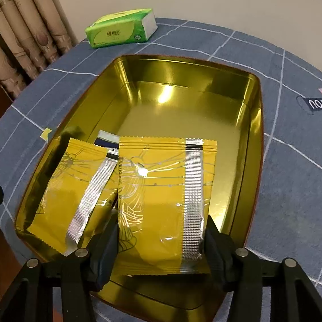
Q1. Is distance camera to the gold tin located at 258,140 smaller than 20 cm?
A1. Yes.

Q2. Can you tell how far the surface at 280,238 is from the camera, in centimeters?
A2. 12 cm.

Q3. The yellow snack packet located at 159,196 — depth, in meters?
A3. 0.11 m.

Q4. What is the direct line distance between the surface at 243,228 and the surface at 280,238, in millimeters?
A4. 69 mm.

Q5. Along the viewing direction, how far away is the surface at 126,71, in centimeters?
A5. 21 cm.

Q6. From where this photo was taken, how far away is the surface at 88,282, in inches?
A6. 2 in.

